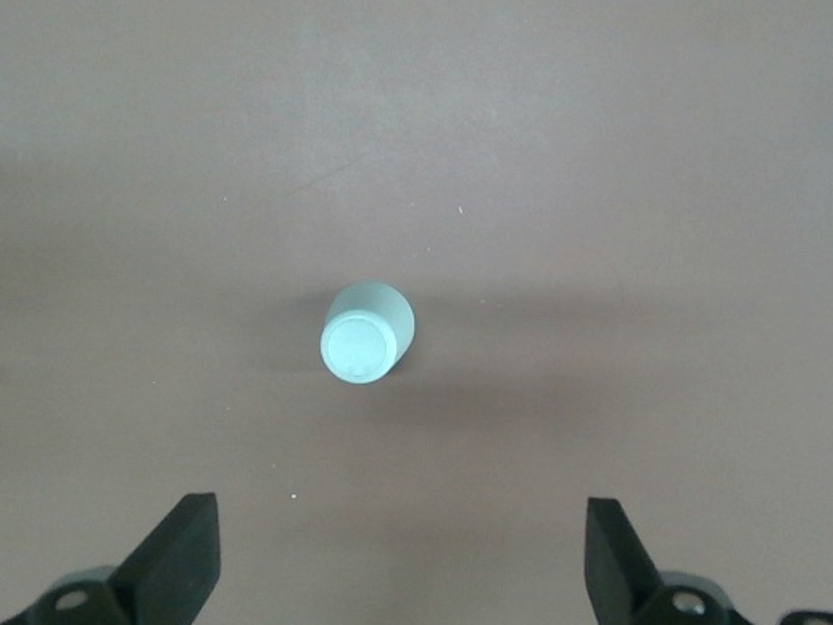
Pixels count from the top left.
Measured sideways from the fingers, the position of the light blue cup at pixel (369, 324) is 4.5 centimeters to the left.
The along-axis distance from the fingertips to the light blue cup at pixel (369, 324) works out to 29.1 centimeters.
